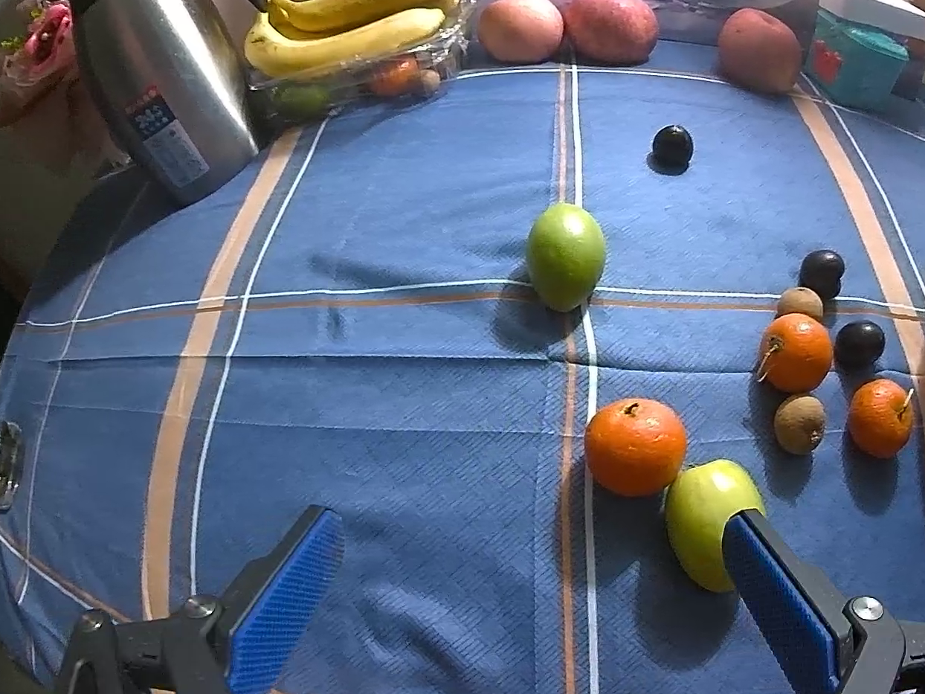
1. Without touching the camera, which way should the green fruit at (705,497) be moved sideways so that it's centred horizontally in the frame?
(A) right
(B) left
(B) left
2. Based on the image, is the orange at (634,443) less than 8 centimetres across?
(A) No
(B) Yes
(B) Yes
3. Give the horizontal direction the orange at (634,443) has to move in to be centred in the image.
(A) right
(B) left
(B) left
